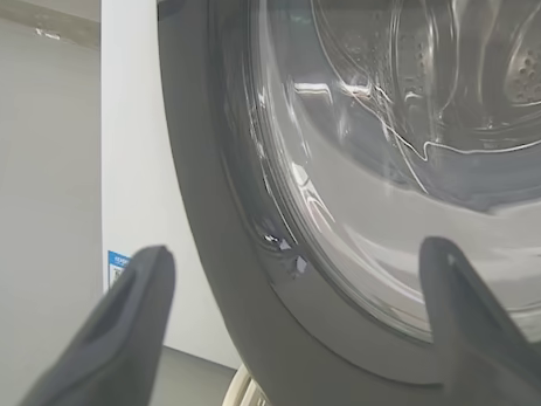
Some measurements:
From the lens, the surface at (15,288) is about 0.76 metres away.
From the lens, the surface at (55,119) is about 1.12 metres away.
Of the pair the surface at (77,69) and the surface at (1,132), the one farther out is the surface at (77,69).
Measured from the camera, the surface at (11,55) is 1.34 metres away.
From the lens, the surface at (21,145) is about 1.03 metres away.
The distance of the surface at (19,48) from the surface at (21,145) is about 0.45 metres.
